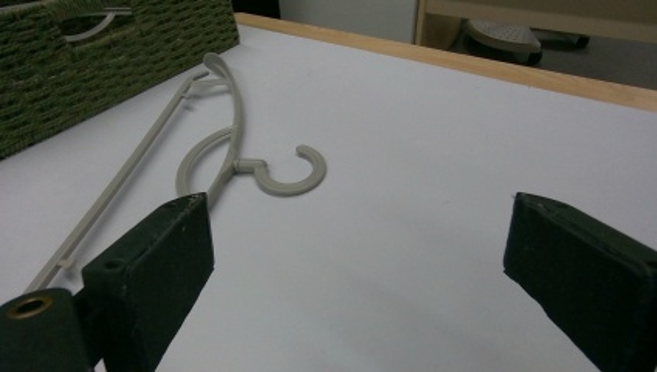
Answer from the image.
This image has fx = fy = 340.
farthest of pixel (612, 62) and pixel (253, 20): pixel (612, 62)
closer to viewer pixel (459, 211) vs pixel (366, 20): pixel (459, 211)
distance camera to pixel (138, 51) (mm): 422
